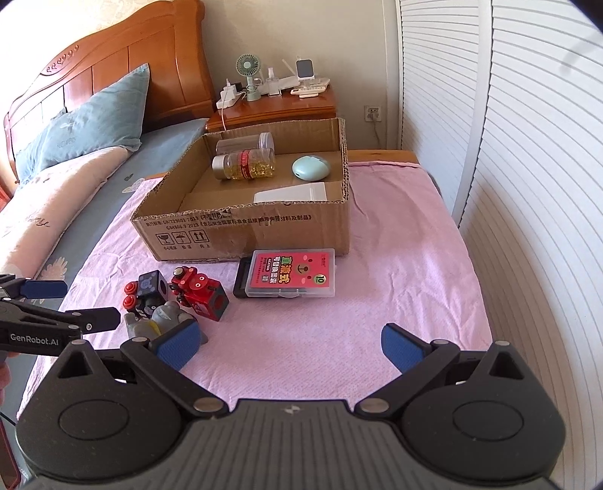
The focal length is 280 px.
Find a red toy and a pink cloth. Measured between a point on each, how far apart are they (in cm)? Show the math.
Red toy: pixel (195, 291), depth ≈ 25.2 cm
Pink cloth: pixel (407, 271), depth ≈ 28.2 cm
Offset across the image ≈ 21.4 cm
Depth offset = 28.2 − 25.2 = 3.0 cm
Straight-line distance = √(offset across the image² + depth offset²) = √(21.4² + 3.0²) = 21.6 cm
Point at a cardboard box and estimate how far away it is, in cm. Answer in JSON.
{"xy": [195, 216], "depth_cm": 28.4}
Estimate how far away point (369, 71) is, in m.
1.060
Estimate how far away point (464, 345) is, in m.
0.210
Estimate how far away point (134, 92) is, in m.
0.892
